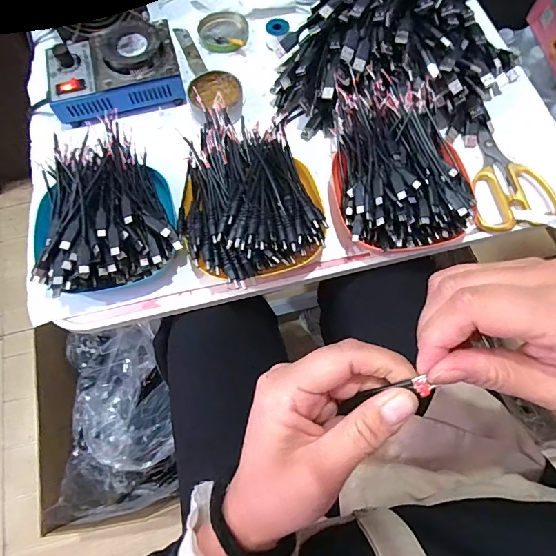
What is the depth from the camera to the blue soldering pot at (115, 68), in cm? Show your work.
Edges: (47, 80), (175, 53)
Physical size across the line of sight ≈ 15.5 cm
Apparent size = √((175 − 47)² + (80 − 53)²) = 131 px
Focal length ≈ 400 px
Distance from the camera = focal length × physical size / apparent size = 400 × 15.5 / 131 = 47.3 cm
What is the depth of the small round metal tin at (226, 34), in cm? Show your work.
Edges: (197, 32), (249, 32)
Physical size across the line of sight ≈ 6.9 cm
Apparent size = 249 − 197 = 52 px
Distance from the camera = focal length × physical size / apparent size = 400 × 6.9 / 52 = 53.1 cm
